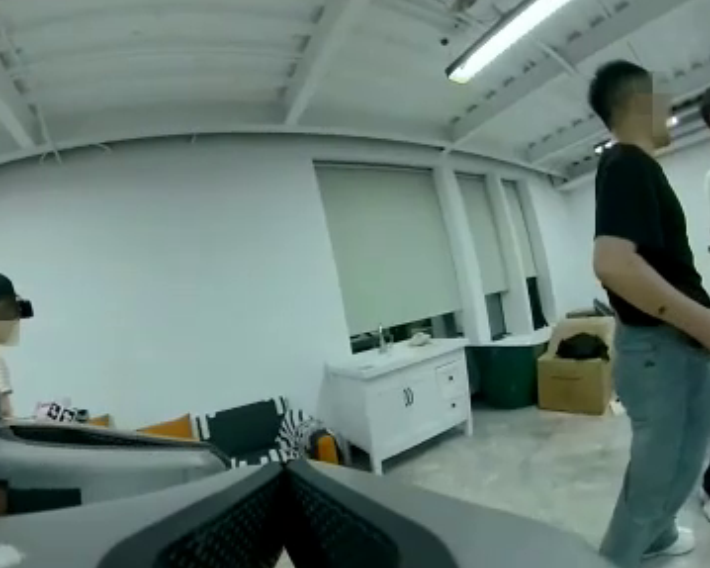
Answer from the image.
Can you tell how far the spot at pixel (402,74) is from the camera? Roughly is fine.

220 centimetres

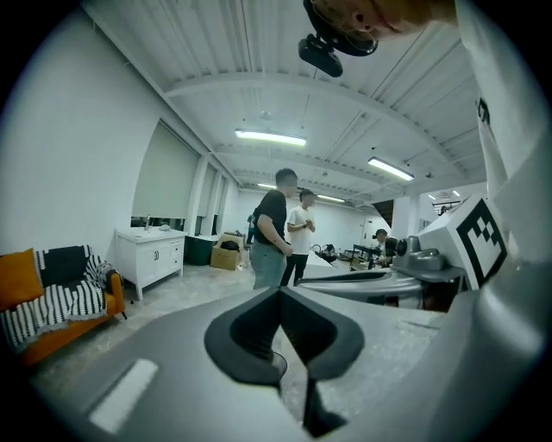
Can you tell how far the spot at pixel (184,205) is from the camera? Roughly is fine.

262 centimetres

